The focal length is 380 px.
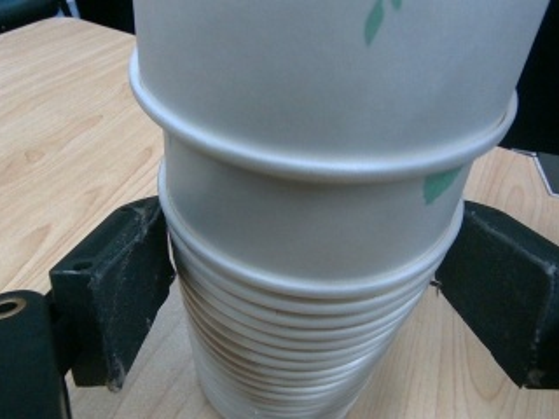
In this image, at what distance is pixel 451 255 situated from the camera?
96 millimetres

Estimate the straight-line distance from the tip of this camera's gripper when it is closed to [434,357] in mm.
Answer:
101

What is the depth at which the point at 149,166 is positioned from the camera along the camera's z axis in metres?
0.24

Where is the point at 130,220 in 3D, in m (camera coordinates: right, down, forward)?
(-0.033, 0.002, 0.082)

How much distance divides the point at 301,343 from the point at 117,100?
280 millimetres

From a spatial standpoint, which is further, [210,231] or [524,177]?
[524,177]

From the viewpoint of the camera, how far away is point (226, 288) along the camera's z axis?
0.07 meters

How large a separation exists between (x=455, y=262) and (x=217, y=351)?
0.06 metres

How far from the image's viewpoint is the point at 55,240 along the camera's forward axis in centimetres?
19.5

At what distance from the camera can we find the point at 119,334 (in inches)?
2.85

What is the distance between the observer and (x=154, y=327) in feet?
0.55

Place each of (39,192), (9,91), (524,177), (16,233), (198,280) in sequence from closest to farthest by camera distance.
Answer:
1. (198,280)
2. (16,233)
3. (39,192)
4. (524,177)
5. (9,91)

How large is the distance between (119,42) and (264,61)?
0.39 meters

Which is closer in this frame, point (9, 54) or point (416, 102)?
point (416, 102)

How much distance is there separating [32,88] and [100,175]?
0.14m

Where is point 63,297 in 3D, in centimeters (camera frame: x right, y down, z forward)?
(-3.8, 1.6, 6.5)

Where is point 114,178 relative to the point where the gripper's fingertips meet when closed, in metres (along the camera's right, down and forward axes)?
(-0.109, -0.026, 0.118)

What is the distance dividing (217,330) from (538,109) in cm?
104.5

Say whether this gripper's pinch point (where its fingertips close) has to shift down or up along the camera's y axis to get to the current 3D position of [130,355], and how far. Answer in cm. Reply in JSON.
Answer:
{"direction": "down", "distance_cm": 2.3}

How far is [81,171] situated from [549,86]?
0.98 metres

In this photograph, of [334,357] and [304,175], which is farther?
[334,357]

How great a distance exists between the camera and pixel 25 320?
0.196ft

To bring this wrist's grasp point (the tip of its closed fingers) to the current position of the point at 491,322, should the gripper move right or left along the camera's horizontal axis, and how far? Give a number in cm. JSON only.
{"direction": "right", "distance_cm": 4.0}

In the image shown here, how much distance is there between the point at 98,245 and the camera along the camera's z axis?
7.3cm

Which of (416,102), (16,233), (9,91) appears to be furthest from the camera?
(9,91)

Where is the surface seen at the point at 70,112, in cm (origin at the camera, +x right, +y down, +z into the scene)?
(-15.7, -7.3, 27.8)

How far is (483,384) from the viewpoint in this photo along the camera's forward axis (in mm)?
160
